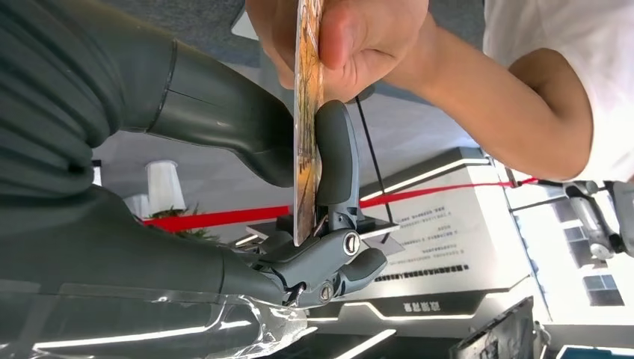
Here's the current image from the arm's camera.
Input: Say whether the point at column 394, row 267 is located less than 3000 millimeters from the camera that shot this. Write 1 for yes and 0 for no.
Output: 0
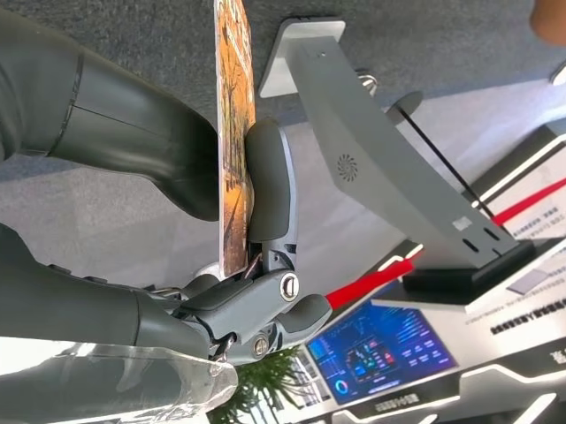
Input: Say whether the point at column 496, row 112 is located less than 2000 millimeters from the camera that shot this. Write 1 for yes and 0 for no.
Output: 0
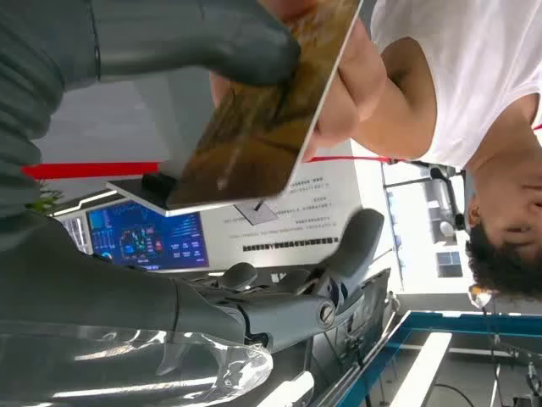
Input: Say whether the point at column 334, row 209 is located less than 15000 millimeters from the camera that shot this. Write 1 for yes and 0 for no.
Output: 1
